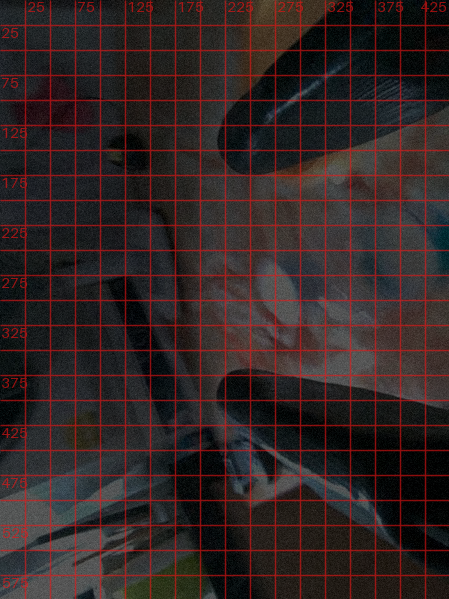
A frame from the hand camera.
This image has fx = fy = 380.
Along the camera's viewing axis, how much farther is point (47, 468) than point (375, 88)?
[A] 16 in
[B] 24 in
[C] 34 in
C
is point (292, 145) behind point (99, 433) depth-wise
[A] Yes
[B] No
B
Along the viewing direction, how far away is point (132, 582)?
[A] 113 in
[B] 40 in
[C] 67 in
B
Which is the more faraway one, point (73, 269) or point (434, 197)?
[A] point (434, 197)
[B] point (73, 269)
B
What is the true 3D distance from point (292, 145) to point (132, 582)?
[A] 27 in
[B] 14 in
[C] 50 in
C
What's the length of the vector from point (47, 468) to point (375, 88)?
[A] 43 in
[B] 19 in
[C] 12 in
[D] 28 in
A
